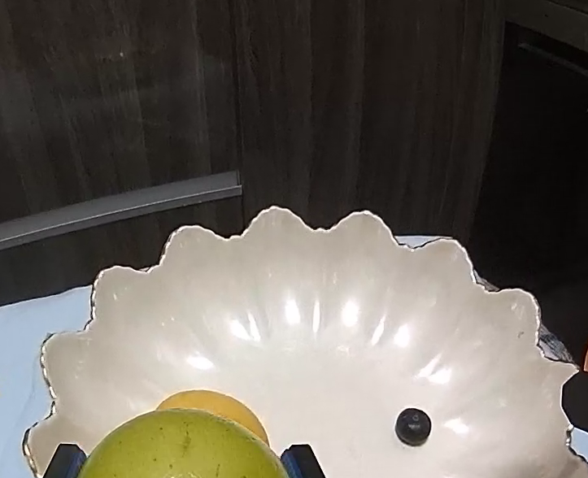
Pick the nearer of the surface at [349, 424] and the surface at [22, 19].
Answer: The surface at [349, 424]
If I drew a straight line from the surface at [201, 323] to the surface at [224, 45], how long would it be, in metres?
Answer: 0.376 m
In this picture, how far from the camera is the surface at [224, 45], in metres?
Answer: 0.557 m
Compare the depth of the surface at [201, 323] and the surface at [557, 409]; which is closer to the camera?
Answer: The surface at [557, 409]
What's the distance from my viewpoint to the surface at [505, 75], in metres?
Answer: 0.676 m
is the surface at [246, 471] further away than 0.04 m from cam
Yes or no?
Answer: Yes
how far is it the surface at [557, 409] to the surface at [505, 75]
Measure in metres.
Answer: 0.583 m
